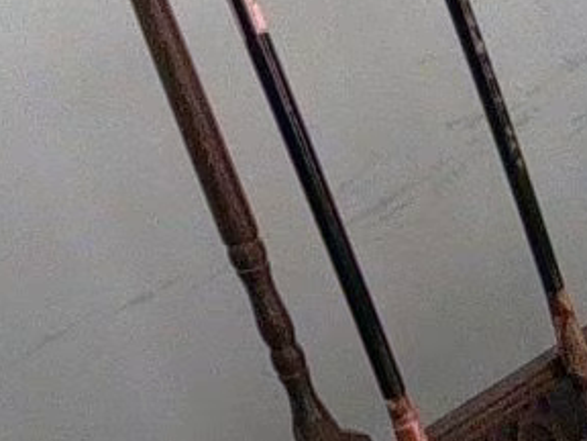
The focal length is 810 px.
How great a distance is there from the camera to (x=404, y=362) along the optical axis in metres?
0.472

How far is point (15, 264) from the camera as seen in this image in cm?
38.3

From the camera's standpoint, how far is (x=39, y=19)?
1.268 ft

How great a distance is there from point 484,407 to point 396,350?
19.0cm

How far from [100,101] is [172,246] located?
0.081 m

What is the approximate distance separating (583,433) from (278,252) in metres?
0.192

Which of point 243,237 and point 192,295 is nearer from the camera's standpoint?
point 243,237

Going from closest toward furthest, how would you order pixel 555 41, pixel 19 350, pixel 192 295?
1. pixel 19 350
2. pixel 192 295
3. pixel 555 41

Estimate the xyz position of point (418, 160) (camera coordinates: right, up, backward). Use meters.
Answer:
(0.071, 0.034, -0.474)

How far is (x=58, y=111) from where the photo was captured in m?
0.391

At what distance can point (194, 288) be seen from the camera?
421mm

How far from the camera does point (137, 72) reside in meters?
0.407

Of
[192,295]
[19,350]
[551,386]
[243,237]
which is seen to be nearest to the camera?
[243,237]

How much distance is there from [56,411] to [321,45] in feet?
0.785

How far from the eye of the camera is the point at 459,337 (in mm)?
488

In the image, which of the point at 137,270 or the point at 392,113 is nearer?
the point at 137,270

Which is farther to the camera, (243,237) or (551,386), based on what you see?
(551,386)

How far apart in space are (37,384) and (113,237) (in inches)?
3.26

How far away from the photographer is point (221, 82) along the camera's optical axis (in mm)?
425

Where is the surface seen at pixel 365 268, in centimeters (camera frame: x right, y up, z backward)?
(4.0, -2.8, -46.1)

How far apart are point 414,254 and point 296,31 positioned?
0.469ft

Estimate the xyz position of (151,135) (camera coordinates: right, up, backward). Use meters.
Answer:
(-0.073, 0.043, -0.410)

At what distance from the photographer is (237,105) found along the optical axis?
1.408 feet
